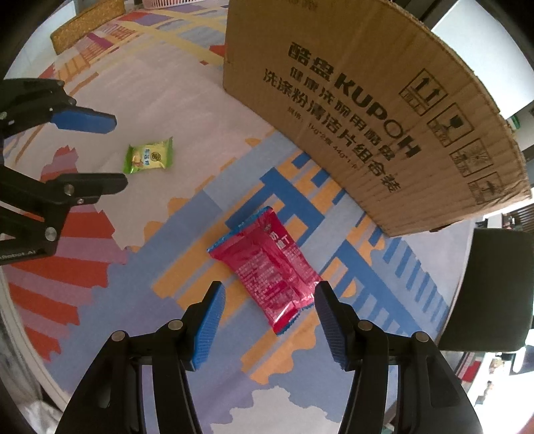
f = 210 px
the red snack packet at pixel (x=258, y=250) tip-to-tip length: 75 mm
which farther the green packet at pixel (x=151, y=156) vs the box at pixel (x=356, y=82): The green packet
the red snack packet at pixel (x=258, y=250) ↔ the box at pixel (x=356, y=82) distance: 122 mm
